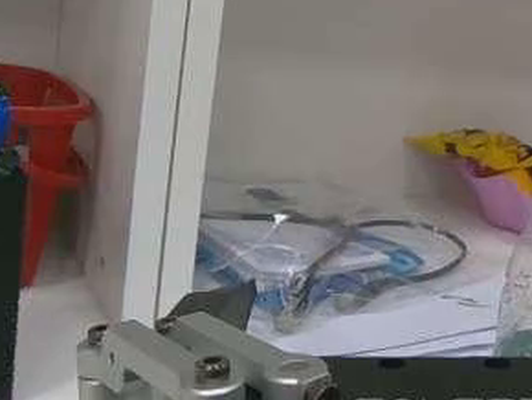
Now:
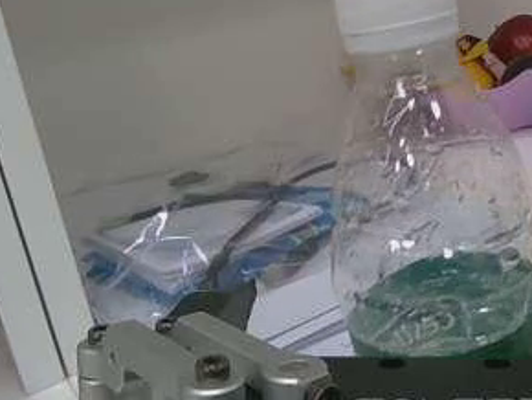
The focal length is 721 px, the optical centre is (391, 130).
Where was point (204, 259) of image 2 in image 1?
[302, 271]
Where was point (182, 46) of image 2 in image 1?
[284, 77]
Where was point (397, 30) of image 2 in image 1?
out of view
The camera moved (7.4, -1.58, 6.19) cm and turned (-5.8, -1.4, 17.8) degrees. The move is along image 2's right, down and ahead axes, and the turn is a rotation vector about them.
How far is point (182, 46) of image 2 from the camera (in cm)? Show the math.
Match in image 1: (284, 77)
Lens distortion: small
With the camera's turn undone = (284, 77) rotated by (5.8, 1.4, -17.8) degrees = (278, 37)
Disparity in x = 278 − 182 = 96 px
Pixels from centre = 278 − 391 = -113 px
Depth = (focal length × move right − pixels from centre × move ahead) / disparity = (721 × 7.4 − (-113) × 6.19) / 96 = (5335.4 − (-699.47)) / 96 = 6034.87 / 96 = 62.9 cm
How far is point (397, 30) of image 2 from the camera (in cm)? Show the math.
Match in image 1: out of view, so can't triangulate
Depth ≈ 18.0 cm
